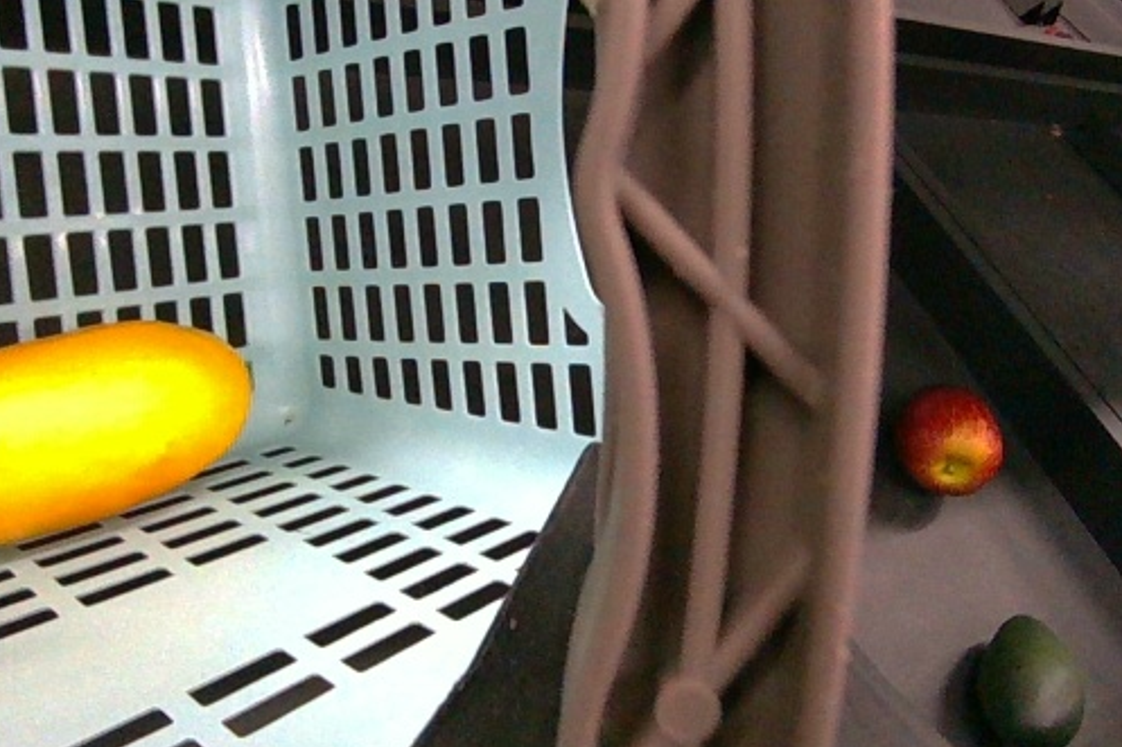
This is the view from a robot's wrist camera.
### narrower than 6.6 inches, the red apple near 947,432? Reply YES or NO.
YES.

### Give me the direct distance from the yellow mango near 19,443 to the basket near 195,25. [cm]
~16.5 centimeters.

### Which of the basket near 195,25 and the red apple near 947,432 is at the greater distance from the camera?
The red apple.

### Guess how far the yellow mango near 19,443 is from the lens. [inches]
~9.7 inches.

